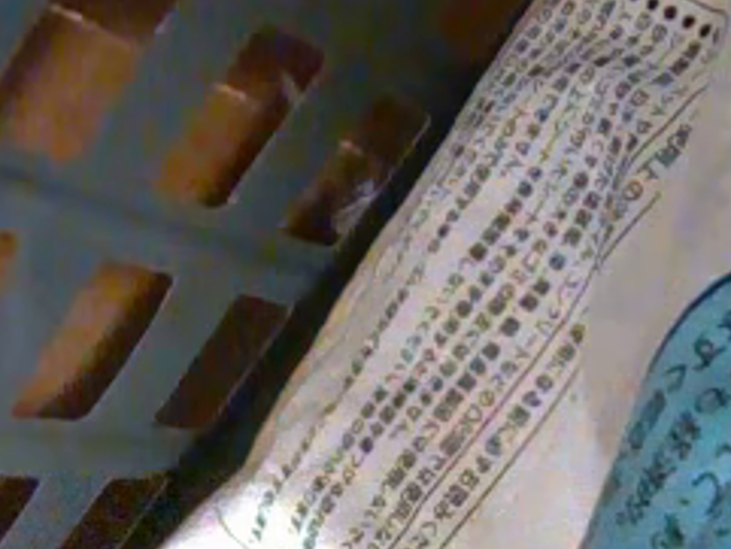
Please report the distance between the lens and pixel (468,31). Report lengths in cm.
approximately 15.7 centimeters

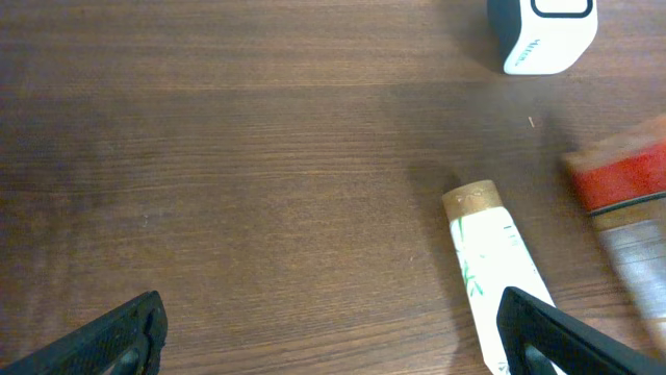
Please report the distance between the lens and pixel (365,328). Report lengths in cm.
approximately 28.7 centimeters

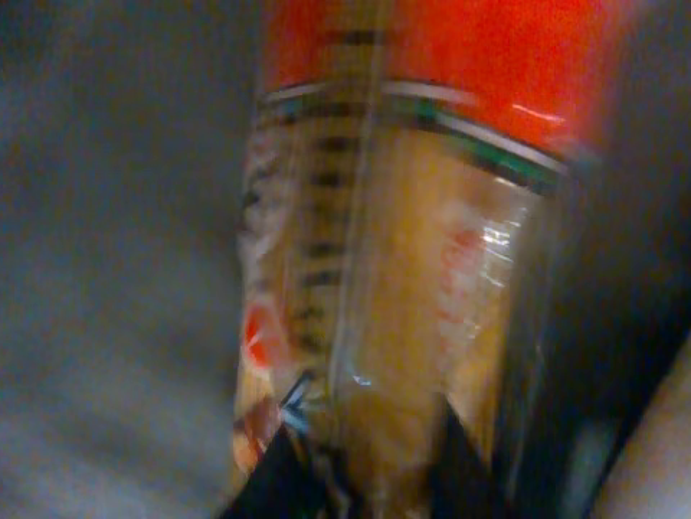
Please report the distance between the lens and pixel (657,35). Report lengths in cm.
approximately 12.4 centimeters

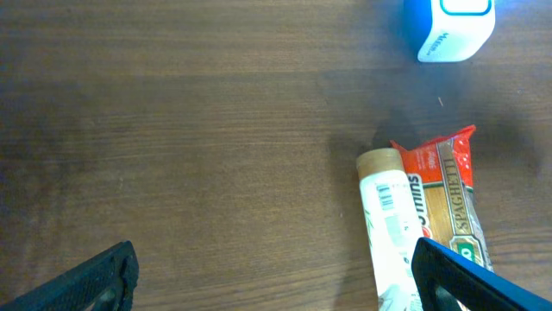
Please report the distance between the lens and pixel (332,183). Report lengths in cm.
approximately 32.5 centimeters

